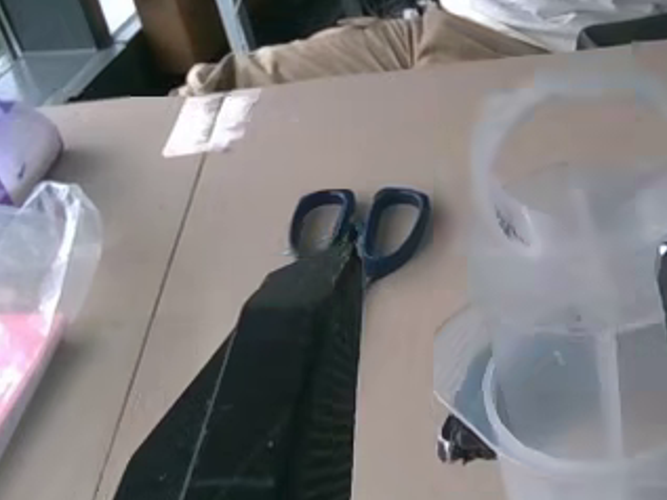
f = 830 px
How far away from the viewer does the spot at (87, 219) sit? Answer in inches. Roughly is fine. Say it as you would aloud. Nineteen inches
Q: distance between the spot at (585, 9) and the spot at (381, 209)? Answer in inches. Roughly is fine. Say it as you would aloud. Twenty-one inches
Say which is nearer to the lens: the spot at (386, 297) or the spot at (175, 202). The spot at (386, 297)
